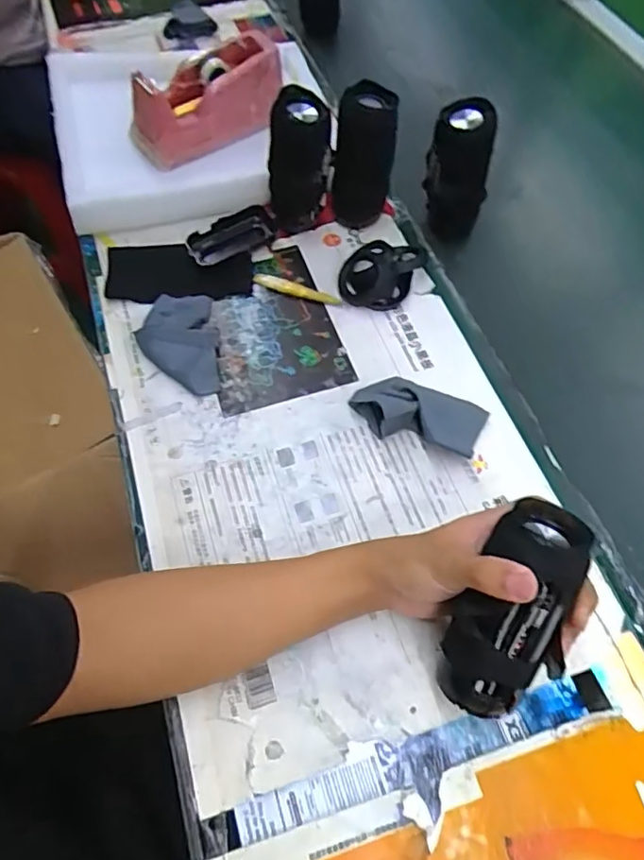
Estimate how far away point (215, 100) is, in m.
0.679
